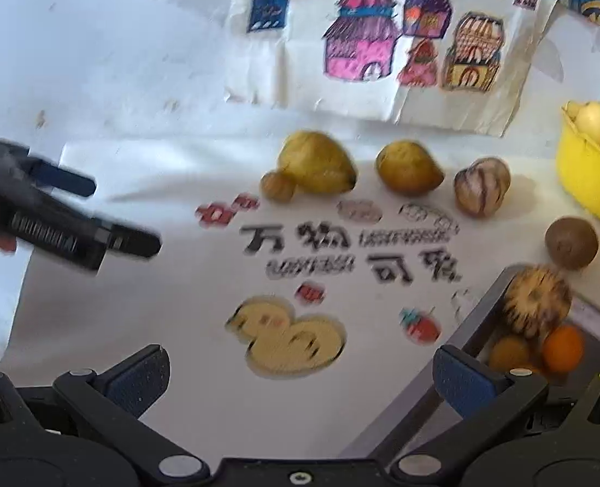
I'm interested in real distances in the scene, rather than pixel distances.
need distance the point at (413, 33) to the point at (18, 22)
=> Approx. 0.396 m
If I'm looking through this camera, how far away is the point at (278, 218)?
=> Approx. 0.329 m
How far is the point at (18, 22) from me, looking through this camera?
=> Approx. 0.280 m
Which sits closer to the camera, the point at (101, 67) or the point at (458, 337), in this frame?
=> The point at (458, 337)
